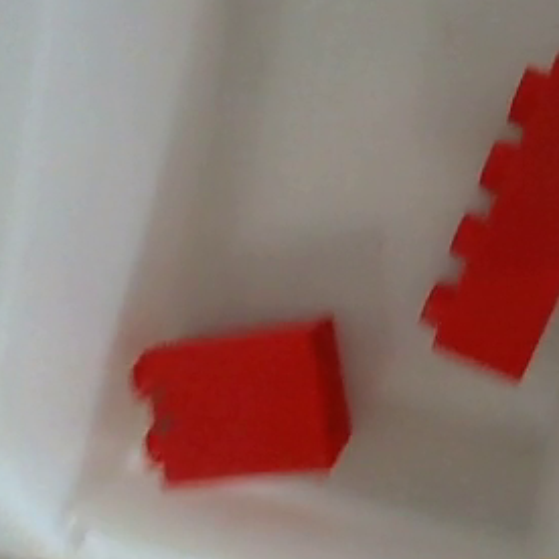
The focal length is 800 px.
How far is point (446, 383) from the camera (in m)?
0.193
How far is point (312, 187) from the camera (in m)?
0.196
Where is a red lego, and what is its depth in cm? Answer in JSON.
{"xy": [252, 402], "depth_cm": 17.0}
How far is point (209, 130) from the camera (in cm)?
19.9
